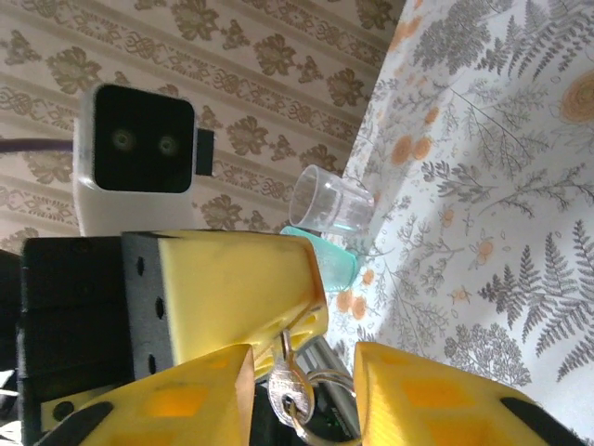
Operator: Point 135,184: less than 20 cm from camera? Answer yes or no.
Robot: yes
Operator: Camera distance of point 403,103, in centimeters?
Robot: 48.1 cm.
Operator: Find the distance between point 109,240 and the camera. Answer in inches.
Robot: It's 5.2 in away.
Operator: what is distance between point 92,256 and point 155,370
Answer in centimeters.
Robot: Somewhere around 5.1 cm.
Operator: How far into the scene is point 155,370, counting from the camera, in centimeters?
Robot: About 10.2 cm from the camera.
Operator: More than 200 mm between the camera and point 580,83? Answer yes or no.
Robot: yes
